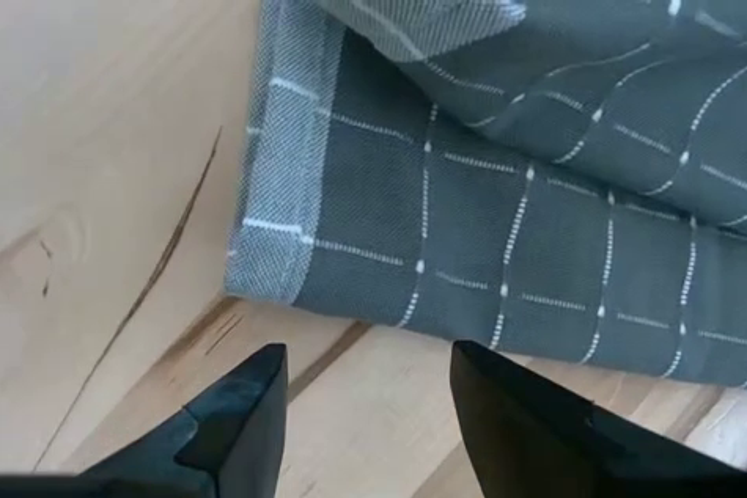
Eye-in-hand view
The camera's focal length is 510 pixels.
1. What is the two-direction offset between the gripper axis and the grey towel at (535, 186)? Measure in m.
0.049 metres right and 0.031 metres up.
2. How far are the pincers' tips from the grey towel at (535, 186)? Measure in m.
Around 0.073 metres.
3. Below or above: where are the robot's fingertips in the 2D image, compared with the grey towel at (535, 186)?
Below.
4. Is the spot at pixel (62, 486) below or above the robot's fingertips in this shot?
Below.
